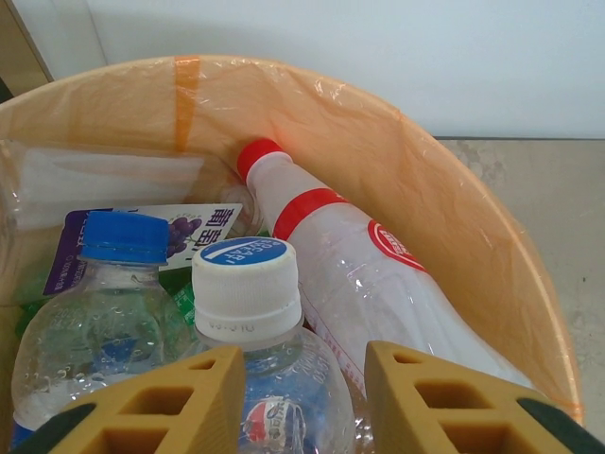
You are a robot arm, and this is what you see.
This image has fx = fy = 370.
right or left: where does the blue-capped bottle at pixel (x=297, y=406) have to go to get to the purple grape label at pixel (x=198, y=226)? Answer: left
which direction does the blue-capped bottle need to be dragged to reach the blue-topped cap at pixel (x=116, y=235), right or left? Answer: left
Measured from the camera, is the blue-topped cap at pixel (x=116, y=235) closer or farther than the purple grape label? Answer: closer
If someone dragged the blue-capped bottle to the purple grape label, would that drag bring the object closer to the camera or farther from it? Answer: farther
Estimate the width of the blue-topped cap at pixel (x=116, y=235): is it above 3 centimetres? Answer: no
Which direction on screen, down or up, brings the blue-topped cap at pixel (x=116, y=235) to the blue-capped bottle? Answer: down
